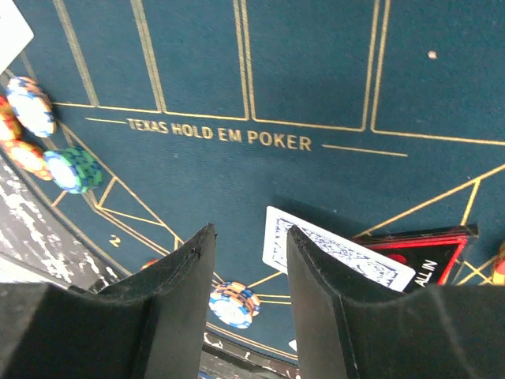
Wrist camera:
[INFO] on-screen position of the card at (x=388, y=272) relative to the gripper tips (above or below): below
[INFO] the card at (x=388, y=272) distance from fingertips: 8.6 cm
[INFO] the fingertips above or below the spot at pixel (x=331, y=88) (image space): below
